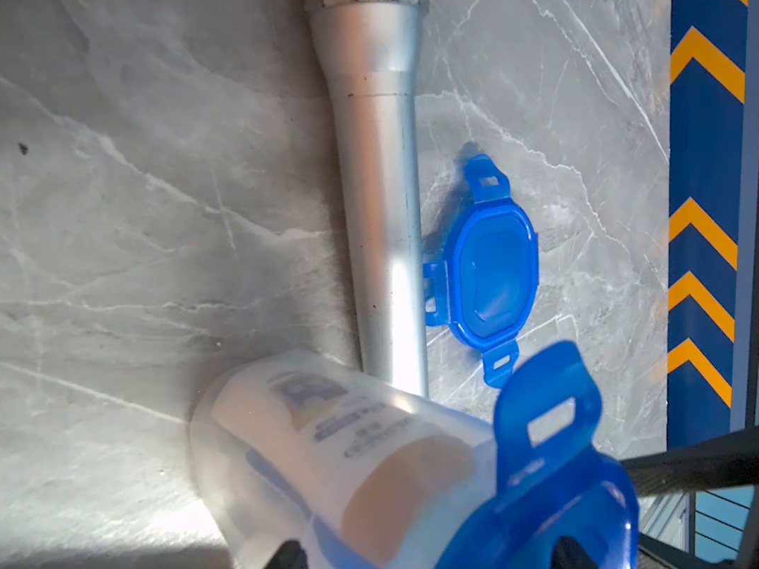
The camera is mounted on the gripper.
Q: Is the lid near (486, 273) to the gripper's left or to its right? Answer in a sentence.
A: Relative to the gripper, the lid near (486, 273) is on the right.
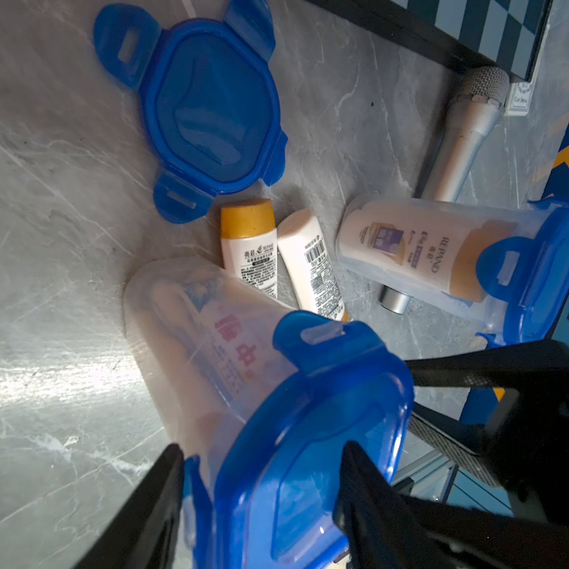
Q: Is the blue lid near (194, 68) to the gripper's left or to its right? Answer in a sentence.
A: Relative to the gripper, the blue lid near (194, 68) is on the left.
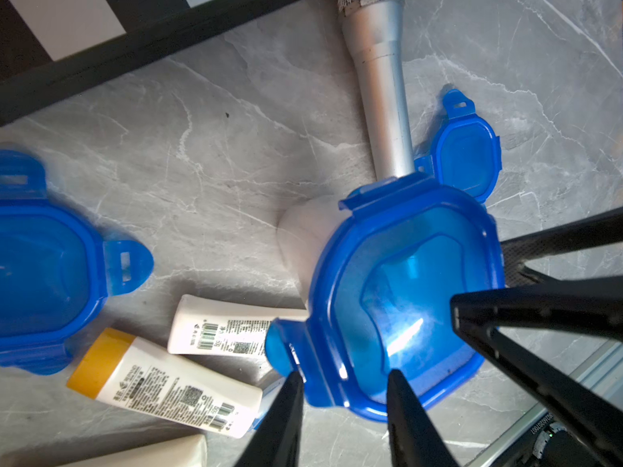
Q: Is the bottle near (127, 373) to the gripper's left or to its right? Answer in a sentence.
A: Relative to the gripper, the bottle near (127, 373) is on the left.
